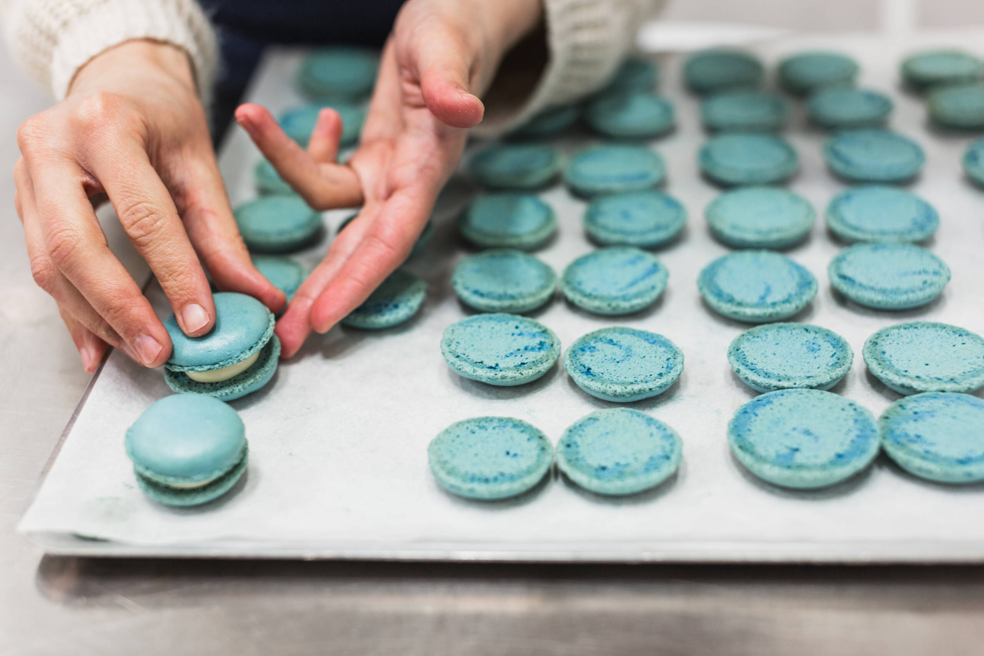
- Based on this photo, what's the distance between the blue macaron shell @ x=803, y=439 and point x=958, y=386?
- About 0.062 meters apart.
- Based on this photo, what's the distance between point x=947, y=306 and point x=356, y=557?
- About 0.239 meters apart.
- How much more depth does point x=947, y=306 have than the blue macaron shell @ x=803, y=439?
- by 0.065 meters
- Can you tell how far point x=450, y=225 is from the camera?
- I'd estimate 0.551 meters.
- Depth of point x=958, y=386 from the viewer?
- The camera is 0.429 meters from point x=958, y=386.
